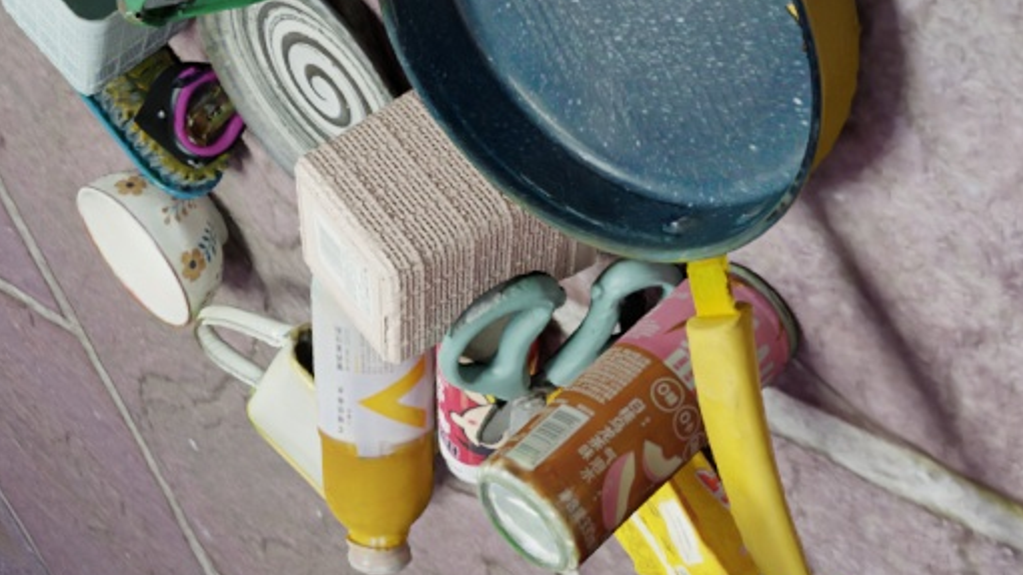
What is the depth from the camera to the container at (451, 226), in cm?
81.7
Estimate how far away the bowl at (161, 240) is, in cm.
121.9
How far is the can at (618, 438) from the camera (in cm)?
77.0
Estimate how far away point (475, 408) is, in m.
0.967
